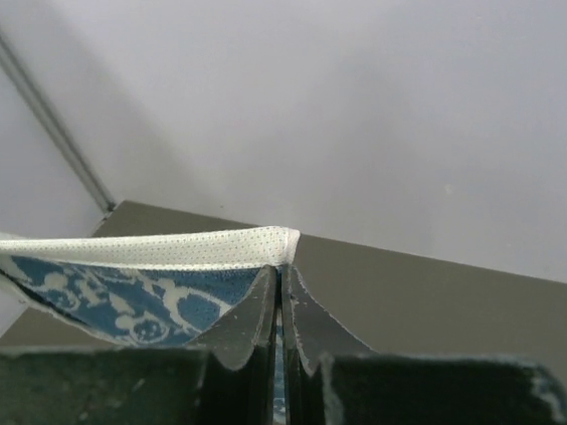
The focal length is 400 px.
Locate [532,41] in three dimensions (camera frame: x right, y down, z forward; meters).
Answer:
(0.266, -0.183, 0.415)

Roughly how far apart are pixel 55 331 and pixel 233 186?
424mm

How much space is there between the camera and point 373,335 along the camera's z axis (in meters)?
0.618

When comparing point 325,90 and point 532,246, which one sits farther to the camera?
point 532,246

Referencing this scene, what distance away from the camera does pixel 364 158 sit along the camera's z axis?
60.7 centimetres

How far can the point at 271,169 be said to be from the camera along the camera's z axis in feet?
2.298

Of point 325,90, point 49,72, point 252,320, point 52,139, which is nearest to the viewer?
point 252,320

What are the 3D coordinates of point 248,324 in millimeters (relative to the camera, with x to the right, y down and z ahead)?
(-8, 25, 88)

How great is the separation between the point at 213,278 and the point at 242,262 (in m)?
0.020

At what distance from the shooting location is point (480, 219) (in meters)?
0.603

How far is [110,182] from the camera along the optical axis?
0.942 metres

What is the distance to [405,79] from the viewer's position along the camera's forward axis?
496 millimetres

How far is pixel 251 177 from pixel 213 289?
57.1 centimetres

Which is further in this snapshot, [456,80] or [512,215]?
[512,215]

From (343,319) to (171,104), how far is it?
46.6 centimetres

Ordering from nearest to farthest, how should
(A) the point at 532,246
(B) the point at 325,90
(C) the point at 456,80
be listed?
(C) the point at 456,80
(B) the point at 325,90
(A) the point at 532,246

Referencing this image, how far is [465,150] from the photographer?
53.3 cm

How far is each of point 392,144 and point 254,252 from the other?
1.532ft

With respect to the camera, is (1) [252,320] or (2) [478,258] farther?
(2) [478,258]

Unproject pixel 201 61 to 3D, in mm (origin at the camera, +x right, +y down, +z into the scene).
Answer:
(-123, -226, 594)

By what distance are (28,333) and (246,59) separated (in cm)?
63.5

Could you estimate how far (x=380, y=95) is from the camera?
0.525 metres

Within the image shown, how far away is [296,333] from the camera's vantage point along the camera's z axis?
84 mm
